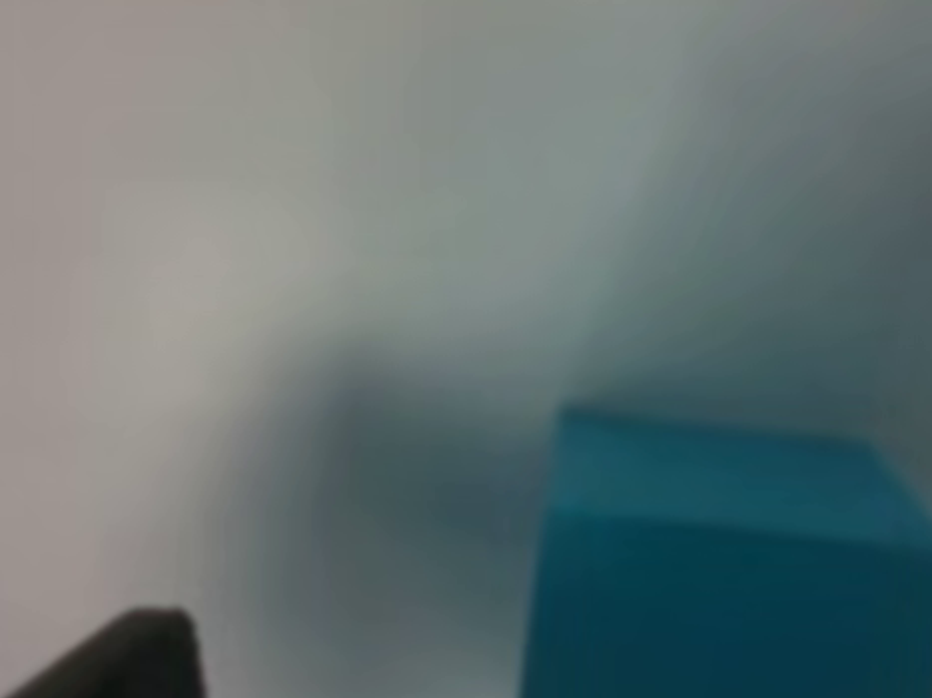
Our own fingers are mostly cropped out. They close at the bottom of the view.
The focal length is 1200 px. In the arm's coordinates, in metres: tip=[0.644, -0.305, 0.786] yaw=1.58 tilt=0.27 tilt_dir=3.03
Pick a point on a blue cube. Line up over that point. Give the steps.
Blue cube: pixel (725, 635)
Where the gripper would land: (657, 673)
Gap right in the image ≈ 0.005 m
Gap up in the image ≈ 0.008 m
Image right, in the arm's axes = (cos(yaw), sin(yaw)) = (cos(1.58), sin(1.58)) = (-0.009, 1.000)
Image up, in the arm's axes = (-sin(yaw), cos(yaw)) = (-1.000, -0.009)
Move = gap right · image right + gap up · image up = 0.005 · (-0.009, 1.000) + 0.008 · (-1.000, -0.009) = (-0.008, 0.005) m
Target = tip + move = (0.644, -0.305) + (-0.008, 0.005) = (0.636, -0.300) m
Distance to move = √((-0.008)² + 0.005²) = 0.009 m
Lined up already (within 0.02 m)? 0.009 < 0.02, so yes
